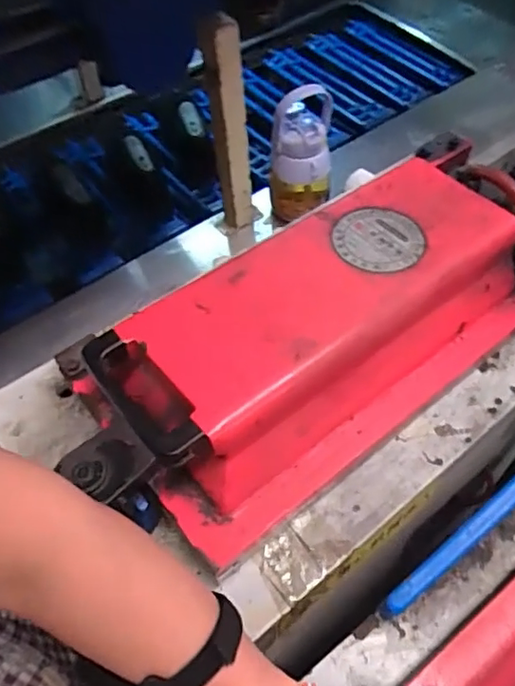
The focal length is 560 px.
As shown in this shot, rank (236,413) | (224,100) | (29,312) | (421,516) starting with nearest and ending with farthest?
(236,413), (421,516), (224,100), (29,312)

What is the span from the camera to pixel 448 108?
1.244 meters

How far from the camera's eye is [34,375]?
676 mm

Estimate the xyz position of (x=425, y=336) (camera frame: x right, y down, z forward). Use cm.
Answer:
(17.9, -0.6, 58.7)

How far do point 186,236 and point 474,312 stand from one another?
1.902 feet

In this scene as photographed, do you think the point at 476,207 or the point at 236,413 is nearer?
the point at 236,413

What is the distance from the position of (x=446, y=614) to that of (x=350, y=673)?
102 millimetres

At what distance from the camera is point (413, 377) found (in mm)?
593

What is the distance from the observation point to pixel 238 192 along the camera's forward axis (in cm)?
99.3

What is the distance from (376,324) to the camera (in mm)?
538

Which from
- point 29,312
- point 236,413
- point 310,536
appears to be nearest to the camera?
point 236,413

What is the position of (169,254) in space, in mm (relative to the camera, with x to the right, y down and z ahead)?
(-149, -150, 1006)

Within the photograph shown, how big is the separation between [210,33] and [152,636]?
73.2 cm

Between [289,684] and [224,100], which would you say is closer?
[289,684]

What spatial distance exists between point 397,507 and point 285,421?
6.21 inches

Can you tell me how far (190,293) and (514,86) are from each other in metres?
1.073

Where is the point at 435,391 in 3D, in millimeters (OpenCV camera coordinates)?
(194, 53, 595)

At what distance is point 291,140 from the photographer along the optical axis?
92.3cm

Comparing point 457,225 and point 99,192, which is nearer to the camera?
point 457,225

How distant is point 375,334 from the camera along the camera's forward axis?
542mm

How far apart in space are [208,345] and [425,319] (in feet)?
0.749

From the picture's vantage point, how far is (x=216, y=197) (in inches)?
44.78

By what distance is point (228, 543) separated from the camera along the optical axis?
49.7 cm
